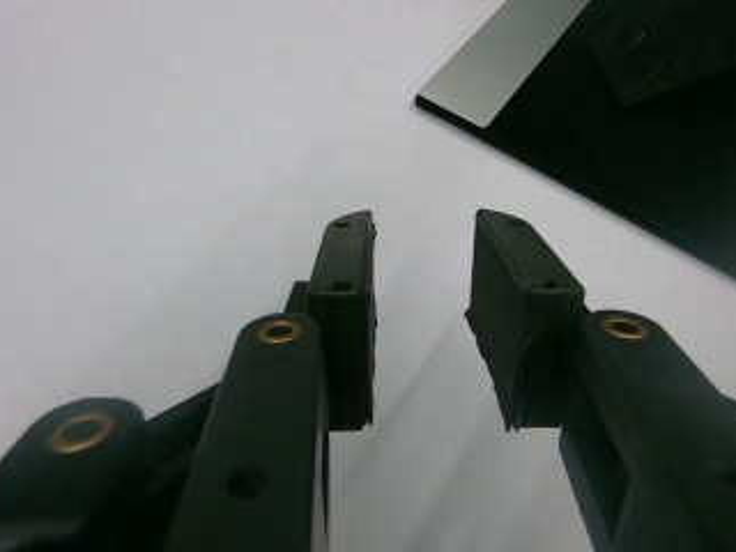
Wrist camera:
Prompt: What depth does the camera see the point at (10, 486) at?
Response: Approx. 2.1 in

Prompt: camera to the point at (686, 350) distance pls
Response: Approx. 5.6 in

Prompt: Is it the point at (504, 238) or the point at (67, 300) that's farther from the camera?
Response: The point at (67, 300)

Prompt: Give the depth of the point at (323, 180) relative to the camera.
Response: Approx. 6.6 in

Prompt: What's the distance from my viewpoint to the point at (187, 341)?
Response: Approx. 5.5 in

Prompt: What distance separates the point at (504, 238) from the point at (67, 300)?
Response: Approx. 4.9 in

